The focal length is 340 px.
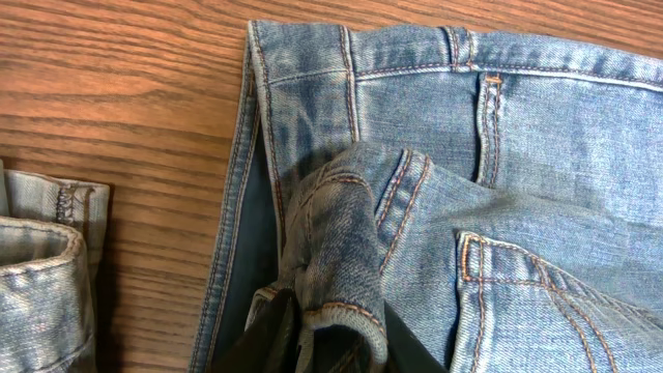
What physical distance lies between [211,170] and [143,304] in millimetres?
71

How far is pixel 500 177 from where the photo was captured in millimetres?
161

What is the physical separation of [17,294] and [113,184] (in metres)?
0.057

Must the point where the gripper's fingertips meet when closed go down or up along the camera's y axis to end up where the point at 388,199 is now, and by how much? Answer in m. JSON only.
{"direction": "up", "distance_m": 0.028}

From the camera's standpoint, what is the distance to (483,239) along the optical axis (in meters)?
0.151

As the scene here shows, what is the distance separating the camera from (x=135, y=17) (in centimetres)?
14.8

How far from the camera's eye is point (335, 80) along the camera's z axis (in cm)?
15.1

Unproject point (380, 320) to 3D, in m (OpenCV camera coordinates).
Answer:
(0.010, 0.028, 0.071)

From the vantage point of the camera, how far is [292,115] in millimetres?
150

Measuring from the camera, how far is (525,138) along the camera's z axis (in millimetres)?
162

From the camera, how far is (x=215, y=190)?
15.5 centimetres

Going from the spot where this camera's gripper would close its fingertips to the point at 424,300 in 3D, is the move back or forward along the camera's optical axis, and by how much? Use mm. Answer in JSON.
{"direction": "forward", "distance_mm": 49}

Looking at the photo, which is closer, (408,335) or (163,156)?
(408,335)

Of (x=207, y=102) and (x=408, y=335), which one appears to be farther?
(x=207, y=102)

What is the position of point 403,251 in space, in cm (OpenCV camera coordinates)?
(3.1, 2.8, 14.8)

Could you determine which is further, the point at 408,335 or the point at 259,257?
the point at 259,257

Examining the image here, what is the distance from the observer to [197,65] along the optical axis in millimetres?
151

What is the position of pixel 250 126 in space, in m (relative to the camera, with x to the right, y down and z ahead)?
(-0.038, -0.027, 0.153)

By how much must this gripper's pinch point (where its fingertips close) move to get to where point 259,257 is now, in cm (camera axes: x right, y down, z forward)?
(-3.3, -0.1, 6.0)

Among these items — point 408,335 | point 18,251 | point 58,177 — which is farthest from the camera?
point 58,177

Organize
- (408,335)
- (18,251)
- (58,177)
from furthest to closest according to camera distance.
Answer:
(58,177)
(18,251)
(408,335)

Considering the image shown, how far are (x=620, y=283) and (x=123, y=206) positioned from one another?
0.781ft

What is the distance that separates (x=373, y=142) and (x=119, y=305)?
14.0cm

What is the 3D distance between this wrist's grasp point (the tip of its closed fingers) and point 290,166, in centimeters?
7.2

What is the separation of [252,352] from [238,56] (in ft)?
0.431

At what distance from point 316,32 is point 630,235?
181 millimetres

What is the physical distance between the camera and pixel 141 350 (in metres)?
0.157
